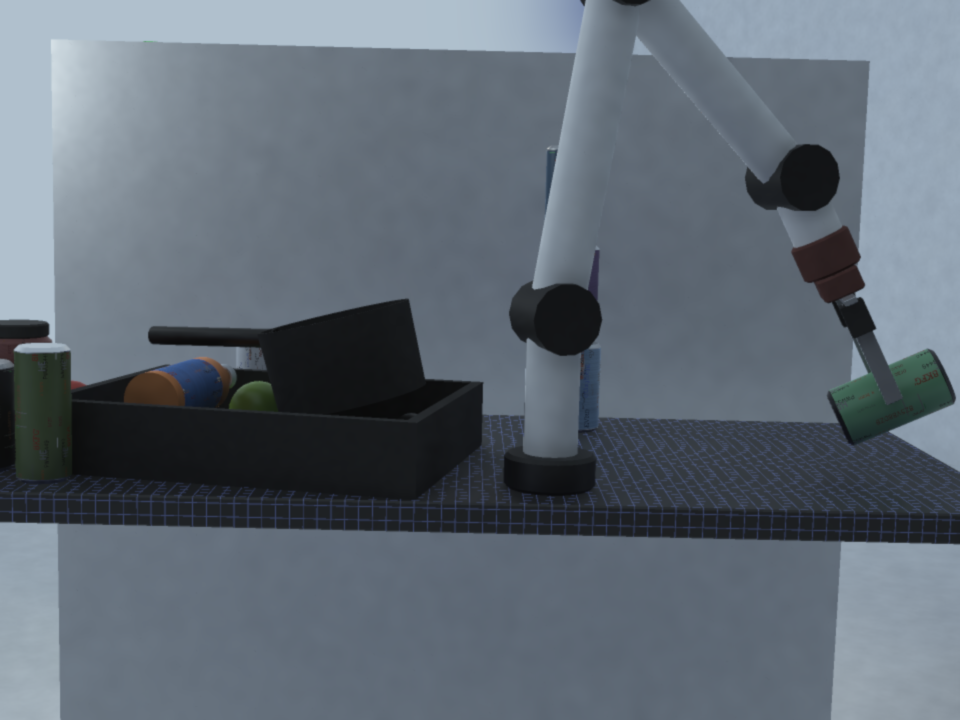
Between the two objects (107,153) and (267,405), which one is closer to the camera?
(267,405)

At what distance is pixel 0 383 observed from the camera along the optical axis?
4.414 feet

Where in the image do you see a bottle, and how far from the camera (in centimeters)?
[183,384], 137.7 centimeters

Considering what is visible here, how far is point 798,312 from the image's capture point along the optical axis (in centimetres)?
194.6

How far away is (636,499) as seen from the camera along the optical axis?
4.295 ft

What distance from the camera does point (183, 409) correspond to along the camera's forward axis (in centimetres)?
132.3

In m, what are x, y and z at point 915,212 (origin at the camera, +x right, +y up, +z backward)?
(1.672, 0.566, -5.147)

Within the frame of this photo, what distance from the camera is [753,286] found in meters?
1.941

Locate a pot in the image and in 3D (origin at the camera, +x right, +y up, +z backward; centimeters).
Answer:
(325, 356), at (-16.0, 0.4, -139.1)

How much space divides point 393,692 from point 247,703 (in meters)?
0.220

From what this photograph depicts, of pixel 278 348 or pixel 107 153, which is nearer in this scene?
pixel 278 348

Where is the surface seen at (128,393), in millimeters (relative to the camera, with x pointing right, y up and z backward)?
(-359, -34, -1367)

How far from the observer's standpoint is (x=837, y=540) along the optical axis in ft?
4.212

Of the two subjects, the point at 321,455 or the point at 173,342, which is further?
the point at 173,342

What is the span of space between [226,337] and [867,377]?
71.4cm

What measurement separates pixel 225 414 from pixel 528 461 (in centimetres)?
30.1

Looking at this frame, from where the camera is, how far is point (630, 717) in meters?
2.019

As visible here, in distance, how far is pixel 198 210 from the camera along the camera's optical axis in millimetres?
1923

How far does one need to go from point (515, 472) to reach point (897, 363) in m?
0.447
